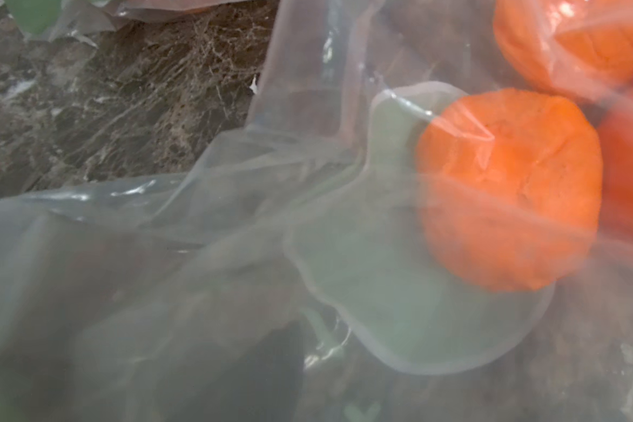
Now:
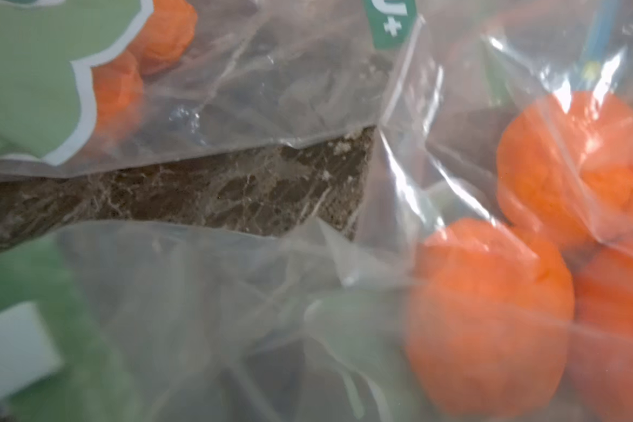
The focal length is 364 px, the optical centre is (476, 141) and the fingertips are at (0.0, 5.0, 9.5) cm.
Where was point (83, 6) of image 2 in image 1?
out of view
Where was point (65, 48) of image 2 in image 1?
out of view
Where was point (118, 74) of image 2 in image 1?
out of view
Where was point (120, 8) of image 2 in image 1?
out of view
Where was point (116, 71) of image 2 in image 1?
out of view
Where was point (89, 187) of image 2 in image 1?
[197, 38]
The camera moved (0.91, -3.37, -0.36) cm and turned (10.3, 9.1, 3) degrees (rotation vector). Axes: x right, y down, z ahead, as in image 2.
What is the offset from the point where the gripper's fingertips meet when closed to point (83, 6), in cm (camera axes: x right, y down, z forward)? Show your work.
In image 1: out of view, so can't triangulate
Estimated depth: about 16.5 cm
Right of the camera: about -17.9 cm
Down from the camera: about -5.8 cm
From the fingertips = (right, down, depth) - fingertips = (-17.9, -5.8, 16.5) - (0.0, 5.0, 9.5) = (-17.9, -10.8, 7.0) cm
If I closed now, would that point be between the fingertips? no
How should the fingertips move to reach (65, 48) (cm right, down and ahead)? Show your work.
In image 1: out of view, so can't triangulate
Estimated depth: about 16.0 cm
Right of the camera: about -18.1 cm
Down from the camera: about -3.8 cm
From the fingertips = (right, down, depth) - fingertips = (-18.1, -3.8, 16.0) - (0.0, 5.0, 9.5) = (-18.1, -8.8, 6.5) cm
If I closed now, would that point be between the fingertips? no
